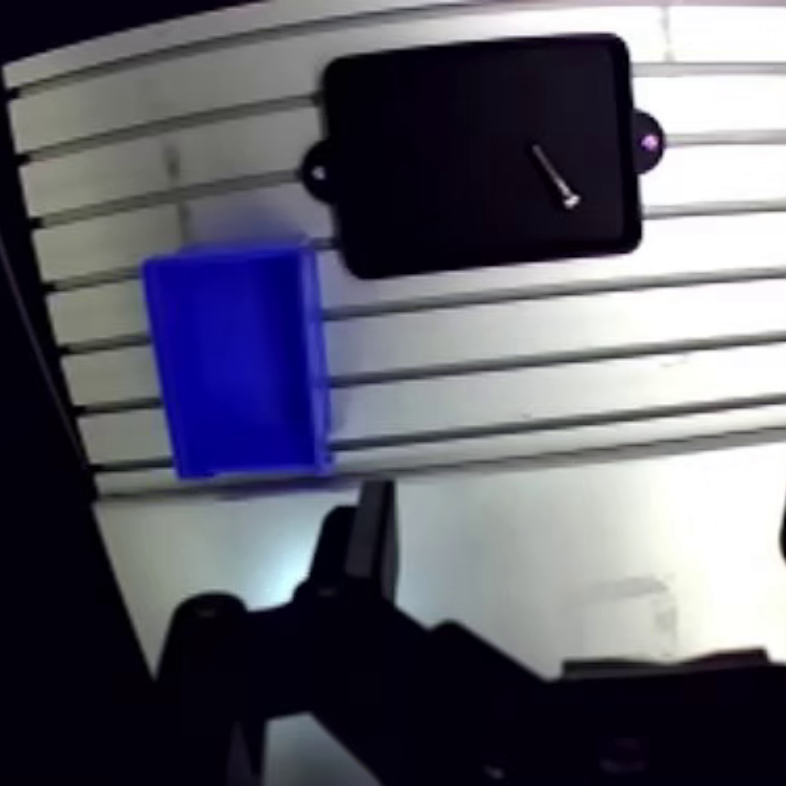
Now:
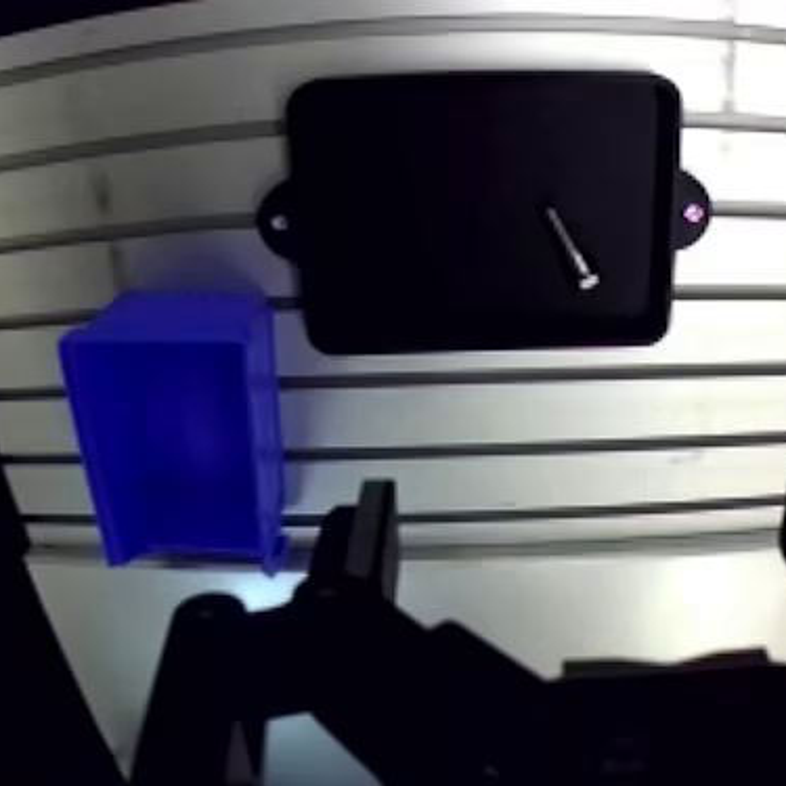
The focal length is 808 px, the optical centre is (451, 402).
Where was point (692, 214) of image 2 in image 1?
[648, 144]
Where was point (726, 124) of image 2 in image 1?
[670, 72]
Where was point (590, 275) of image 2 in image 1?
[572, 196]
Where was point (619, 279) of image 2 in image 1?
[596, 200]
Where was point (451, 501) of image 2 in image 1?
[475, 416]
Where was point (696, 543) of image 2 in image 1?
[695, 445]
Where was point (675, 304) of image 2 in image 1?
[645, 220]
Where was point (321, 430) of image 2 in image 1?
[360, 356]
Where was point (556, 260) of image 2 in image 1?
[542, 187]
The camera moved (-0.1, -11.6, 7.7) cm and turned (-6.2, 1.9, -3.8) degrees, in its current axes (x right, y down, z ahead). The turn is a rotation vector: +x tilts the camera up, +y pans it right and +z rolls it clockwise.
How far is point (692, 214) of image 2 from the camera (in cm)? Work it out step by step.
Same point in image 1: (648, 144)
Lens distortion: too large to triangulate
Depth ≈ 41.2 cm
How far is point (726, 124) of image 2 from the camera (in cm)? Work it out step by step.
Same point in image 1: (670, 72)
Lens distortion: too large to triangulate
Depth ≈ 40.2 cm
